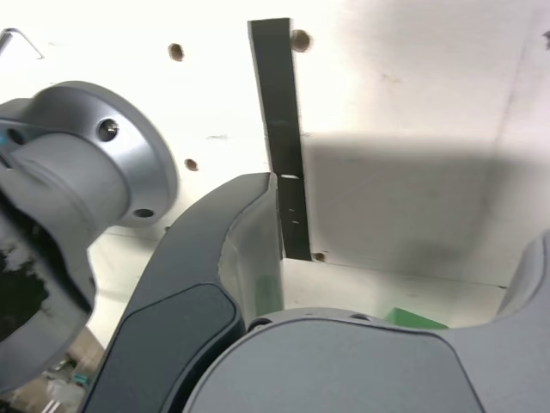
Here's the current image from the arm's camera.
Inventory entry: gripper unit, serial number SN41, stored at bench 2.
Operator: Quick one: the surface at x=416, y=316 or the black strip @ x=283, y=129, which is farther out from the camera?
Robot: surface at x=416, y=316
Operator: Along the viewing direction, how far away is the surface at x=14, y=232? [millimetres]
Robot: 144
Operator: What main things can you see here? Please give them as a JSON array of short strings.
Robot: ["grey gripper", "round grey metal base with bolt holes", "white surface with holes", "black strip", "green object"]
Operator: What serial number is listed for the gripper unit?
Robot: Serial number SN41
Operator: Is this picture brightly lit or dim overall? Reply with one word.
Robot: Bright
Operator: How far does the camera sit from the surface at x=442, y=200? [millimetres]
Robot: 176
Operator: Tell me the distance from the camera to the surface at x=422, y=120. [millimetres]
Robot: 154
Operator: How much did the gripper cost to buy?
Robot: I can't tell its price from a photo.
